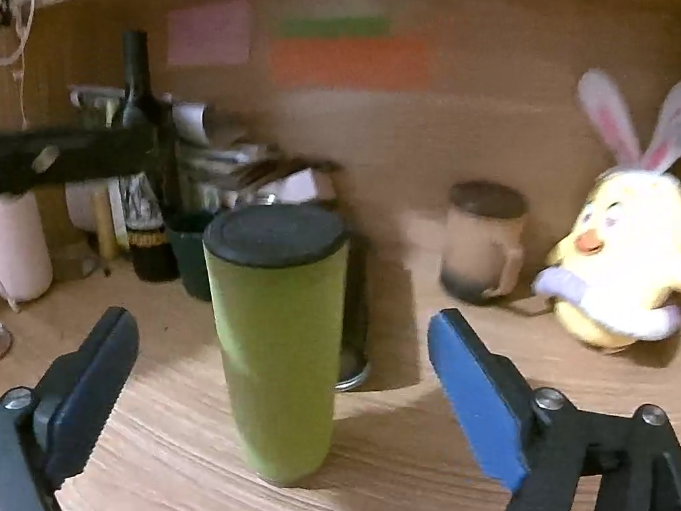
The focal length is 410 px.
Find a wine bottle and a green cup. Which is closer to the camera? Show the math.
Wine bottle: at (154, 199), depth ~ 44.6 cm
Green cup: at (275, 262), depth ~ 16.0 cm
Comparison: 16.0 < 44.6
Answer: green cup
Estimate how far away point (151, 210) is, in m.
0.449
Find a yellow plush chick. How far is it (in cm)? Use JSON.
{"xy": [626, 256], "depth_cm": 26.0}
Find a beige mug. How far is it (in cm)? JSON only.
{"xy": [486, 217], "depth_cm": 37.1}
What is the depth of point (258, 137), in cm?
57.4
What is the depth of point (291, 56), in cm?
51.0
